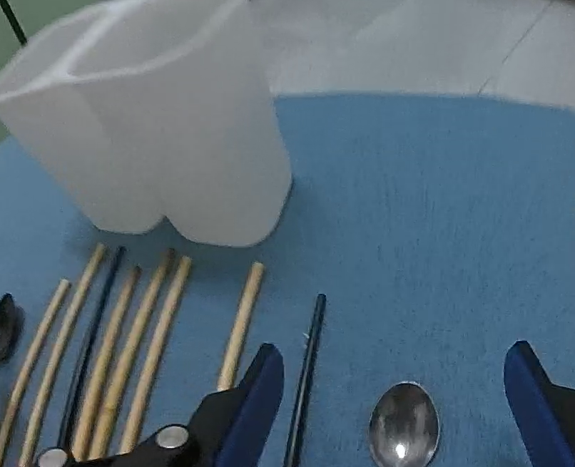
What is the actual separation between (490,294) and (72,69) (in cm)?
21.3

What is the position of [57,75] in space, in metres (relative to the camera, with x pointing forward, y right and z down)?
(0.161, -0.102, -0.065)

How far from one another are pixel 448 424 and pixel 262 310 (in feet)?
0.328

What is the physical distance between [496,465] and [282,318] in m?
0.114

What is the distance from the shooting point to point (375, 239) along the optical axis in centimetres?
21.4

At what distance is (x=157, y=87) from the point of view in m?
0.146

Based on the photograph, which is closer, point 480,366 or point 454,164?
point 480,366

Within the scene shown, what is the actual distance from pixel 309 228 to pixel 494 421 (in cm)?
13.1

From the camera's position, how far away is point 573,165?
20.7 cm

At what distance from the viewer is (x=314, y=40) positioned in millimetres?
1326

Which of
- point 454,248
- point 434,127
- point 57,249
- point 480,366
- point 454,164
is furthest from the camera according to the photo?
point 57,249

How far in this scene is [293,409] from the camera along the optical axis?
173 millimetres

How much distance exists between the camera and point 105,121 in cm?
16.4

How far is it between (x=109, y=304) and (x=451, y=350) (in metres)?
0.186

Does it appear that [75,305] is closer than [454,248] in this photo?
No

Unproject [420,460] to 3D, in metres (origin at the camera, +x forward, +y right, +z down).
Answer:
(0.142, 0.045, 0.085)

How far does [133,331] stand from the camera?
0.715 feet

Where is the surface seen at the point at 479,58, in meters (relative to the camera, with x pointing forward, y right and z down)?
(1.071, 0.513, -0.497)

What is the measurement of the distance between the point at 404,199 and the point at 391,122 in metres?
0.065

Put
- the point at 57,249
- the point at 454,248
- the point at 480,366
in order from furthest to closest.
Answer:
the point at 57,249, the point at 454,248, the point at 480,366

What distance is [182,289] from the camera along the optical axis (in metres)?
0.229

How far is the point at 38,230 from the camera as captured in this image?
0.302 meters
